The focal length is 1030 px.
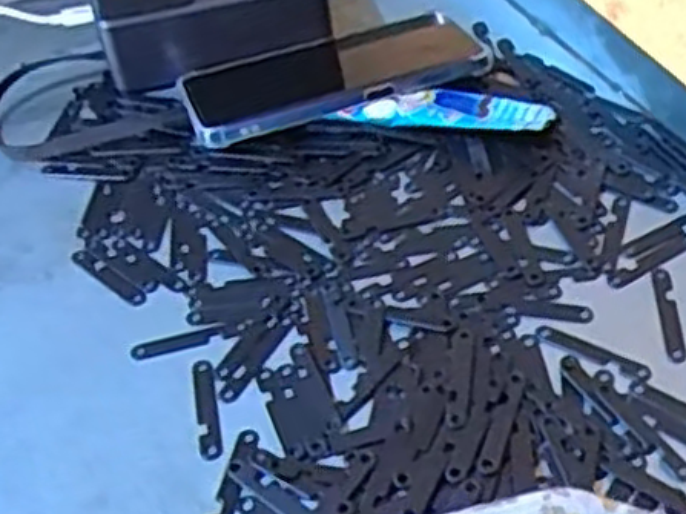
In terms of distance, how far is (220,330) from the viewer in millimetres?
466

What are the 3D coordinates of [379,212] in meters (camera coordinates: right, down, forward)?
(0.018, -0.022, 0.511)

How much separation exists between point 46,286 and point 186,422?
0.113 m

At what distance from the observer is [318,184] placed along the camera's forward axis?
0.529m

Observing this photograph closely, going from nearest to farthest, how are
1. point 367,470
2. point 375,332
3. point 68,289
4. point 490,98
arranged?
point 367,470, point 375,332, point 68,289, point 490,98

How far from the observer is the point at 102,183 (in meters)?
0.550

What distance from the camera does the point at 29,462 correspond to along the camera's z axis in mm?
431

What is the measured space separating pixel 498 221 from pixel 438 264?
0.132 feet

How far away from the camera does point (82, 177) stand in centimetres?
55.5

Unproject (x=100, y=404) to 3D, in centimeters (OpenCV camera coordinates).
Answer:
(-10.3, 6.3, 45.0)

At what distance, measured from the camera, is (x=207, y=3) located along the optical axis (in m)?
0.571

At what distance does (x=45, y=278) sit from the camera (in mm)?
505

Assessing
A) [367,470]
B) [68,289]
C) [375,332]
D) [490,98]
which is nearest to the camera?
[367,470]

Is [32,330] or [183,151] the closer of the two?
[32,330]

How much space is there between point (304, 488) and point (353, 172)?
18.6cm

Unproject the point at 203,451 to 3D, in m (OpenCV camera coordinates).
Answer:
(-0.056, 0.079, 0.423)

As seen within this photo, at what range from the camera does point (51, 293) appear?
49.9 centimetres

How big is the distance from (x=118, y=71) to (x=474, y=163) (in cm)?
22.1

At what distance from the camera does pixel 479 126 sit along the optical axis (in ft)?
1.742

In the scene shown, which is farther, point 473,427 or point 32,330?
point 32,330

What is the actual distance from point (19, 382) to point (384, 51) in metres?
0.305

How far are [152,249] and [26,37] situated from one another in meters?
0.175

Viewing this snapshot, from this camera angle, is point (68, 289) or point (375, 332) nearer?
point (375, 332)
